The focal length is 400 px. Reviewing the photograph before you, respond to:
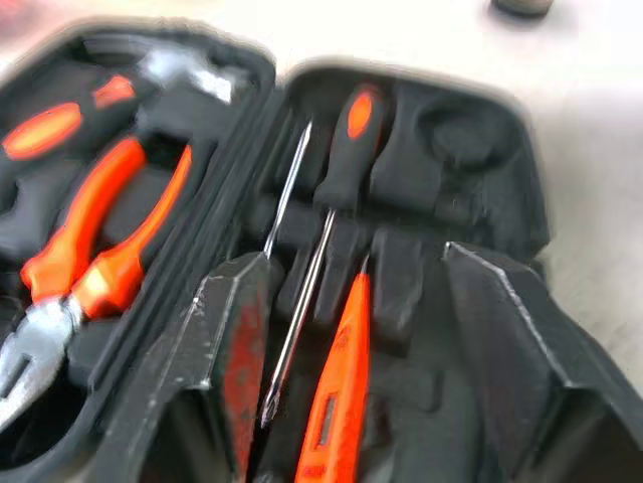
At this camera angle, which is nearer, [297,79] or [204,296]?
[204,296]

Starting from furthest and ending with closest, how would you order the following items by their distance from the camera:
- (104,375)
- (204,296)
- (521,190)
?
(521,190), (104,375), (204,296)

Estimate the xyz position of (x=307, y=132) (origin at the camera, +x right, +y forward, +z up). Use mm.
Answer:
(-8, 208, 58)

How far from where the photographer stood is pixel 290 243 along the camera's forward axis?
0.543 feet

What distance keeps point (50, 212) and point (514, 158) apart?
21.7 centimetres

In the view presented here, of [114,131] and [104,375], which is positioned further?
[114,131]

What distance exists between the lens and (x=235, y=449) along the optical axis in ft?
0.22

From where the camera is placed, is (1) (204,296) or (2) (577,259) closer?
(1) (204,296)

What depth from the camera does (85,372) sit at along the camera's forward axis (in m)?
0.13

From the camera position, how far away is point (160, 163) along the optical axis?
198mm

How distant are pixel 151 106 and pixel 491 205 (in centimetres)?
18.3

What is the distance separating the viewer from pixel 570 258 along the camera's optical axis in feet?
0.62

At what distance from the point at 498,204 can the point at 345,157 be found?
76 mm

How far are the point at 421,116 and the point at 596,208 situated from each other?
104 mm

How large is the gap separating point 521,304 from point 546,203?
0.445 ft

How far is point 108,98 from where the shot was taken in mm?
208

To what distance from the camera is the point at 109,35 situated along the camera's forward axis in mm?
239

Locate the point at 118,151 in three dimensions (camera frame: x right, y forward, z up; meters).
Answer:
(-0.098, 0.188, 0.043)

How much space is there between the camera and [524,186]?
0.19 m

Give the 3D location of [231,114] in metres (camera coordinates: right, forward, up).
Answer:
(-0.048, 0.207, 0.067)

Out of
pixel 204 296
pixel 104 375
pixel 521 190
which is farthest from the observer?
pixel 521 190

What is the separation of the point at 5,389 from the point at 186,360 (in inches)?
4.20

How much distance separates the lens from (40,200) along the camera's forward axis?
0.17 metres
